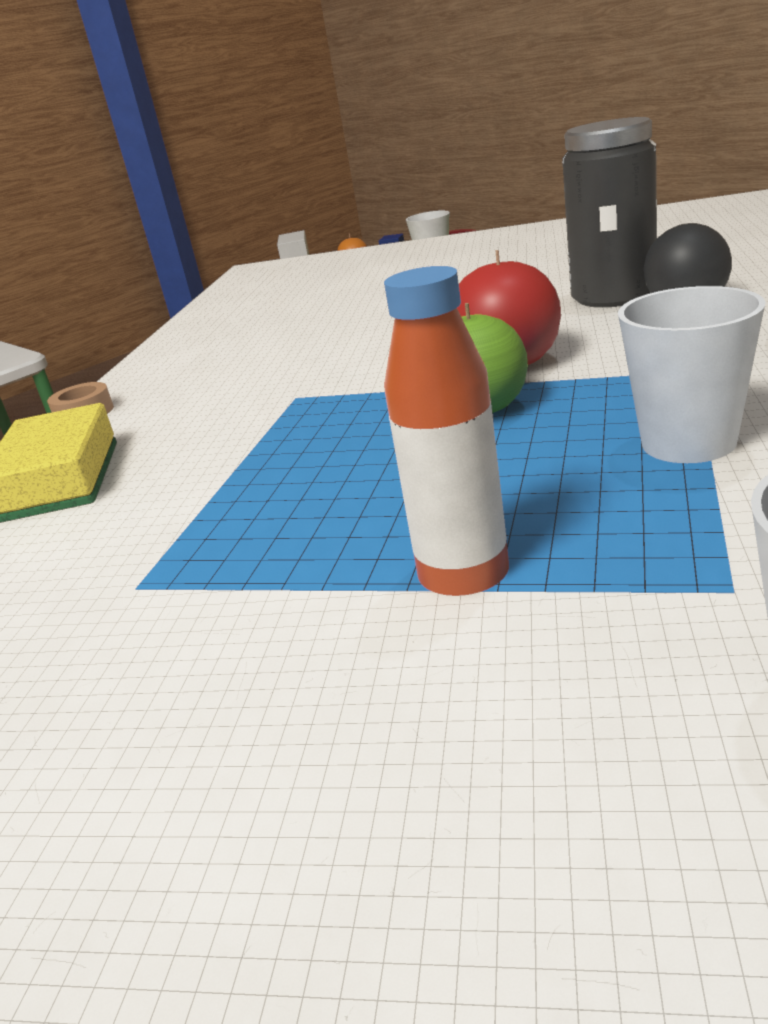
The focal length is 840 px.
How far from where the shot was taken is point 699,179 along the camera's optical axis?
2773 mm

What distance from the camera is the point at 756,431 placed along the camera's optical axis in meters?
0.483

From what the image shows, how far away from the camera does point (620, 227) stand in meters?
0.686

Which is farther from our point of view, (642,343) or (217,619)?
(642,343)

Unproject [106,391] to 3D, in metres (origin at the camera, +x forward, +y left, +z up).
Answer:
(0.703, 0.232, 0.101)

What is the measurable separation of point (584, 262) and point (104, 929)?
619 millimetres

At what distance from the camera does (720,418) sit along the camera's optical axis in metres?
0.446

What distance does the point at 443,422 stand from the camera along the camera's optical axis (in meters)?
0.348

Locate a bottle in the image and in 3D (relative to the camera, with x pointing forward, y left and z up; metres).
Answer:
[443, 436], at (0.351, -0.025, 0.031)

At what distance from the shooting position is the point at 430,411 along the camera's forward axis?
0.346 metres

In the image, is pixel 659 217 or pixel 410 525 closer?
pixel 410 525

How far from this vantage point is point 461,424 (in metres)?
0.350

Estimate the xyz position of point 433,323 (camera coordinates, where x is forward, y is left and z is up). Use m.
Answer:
(0.337, -0.020, 0.075)

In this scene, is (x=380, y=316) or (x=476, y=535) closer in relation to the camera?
(x=476, y=535)

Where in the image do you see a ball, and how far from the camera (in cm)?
(688,259), 64.3 cm

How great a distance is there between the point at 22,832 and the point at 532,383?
0.433 m

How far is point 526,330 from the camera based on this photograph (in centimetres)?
58.9

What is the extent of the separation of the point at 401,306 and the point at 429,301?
1.2 centimetres

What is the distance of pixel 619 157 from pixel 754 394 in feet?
0.816
